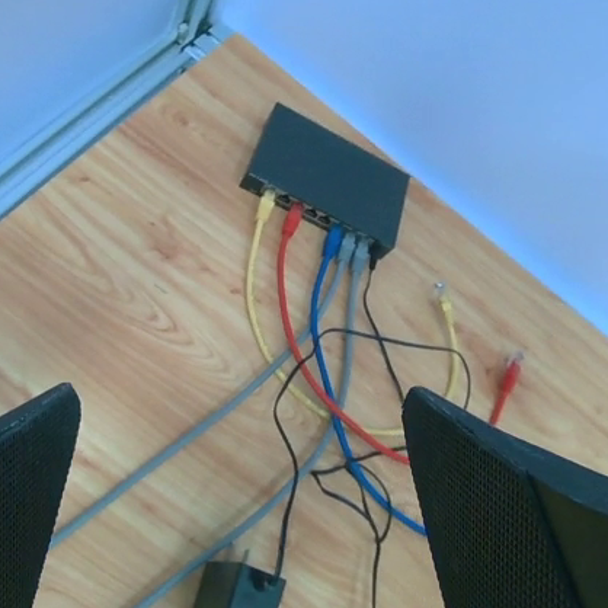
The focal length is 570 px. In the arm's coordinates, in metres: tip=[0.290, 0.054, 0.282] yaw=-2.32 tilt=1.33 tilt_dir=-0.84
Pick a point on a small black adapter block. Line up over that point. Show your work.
Small black adapter block: pixel (237, 601)
Where the gripper would land: (100, 516)
Error right in the image: about 0.074 m
Error up in the image: about -0.050 m
Image right, in the arm's axes = (cos(yaw), sin(yaw)) = (cos(-2.32), sin(-2.32)) = (-0.681, -0.732)
Image up, in the arm's axes = (-sin(yaw), cos(yaw)) = (0.732, -0.681)
Move = error right * image right + error up * image up = 0.074 * (-0.681, -0.732) + (-0.050) * (0.732, -0.681) = (-0.087, -0.020) m
Goal = tip + move = (0.290, 0.054) + (-0.087, -0.020) = (0.203, 0.034) m
Distance to move = sqrt((-0.087)^2 + (-0.020)^2) = 0.089 m
Lined up to begin with (within 0.02 m)? 0.089 >= 0.02, so no
